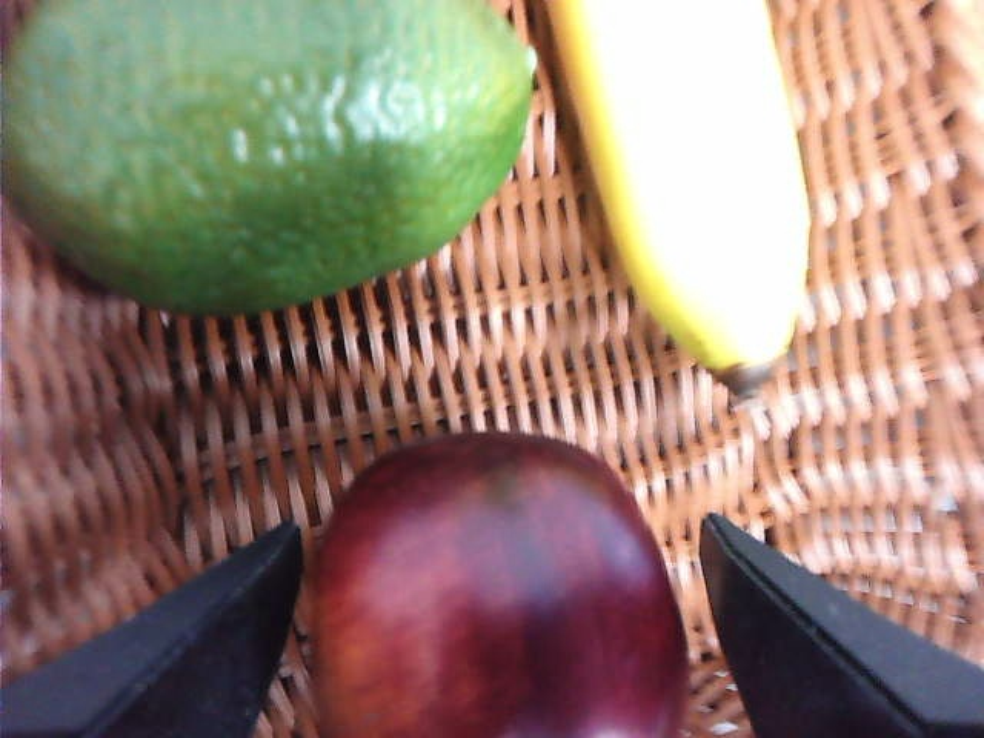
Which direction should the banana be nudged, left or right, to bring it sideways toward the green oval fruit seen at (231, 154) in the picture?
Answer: Left
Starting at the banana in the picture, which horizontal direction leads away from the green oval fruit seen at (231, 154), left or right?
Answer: Right
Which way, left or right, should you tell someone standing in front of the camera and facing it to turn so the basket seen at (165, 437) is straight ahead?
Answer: Right
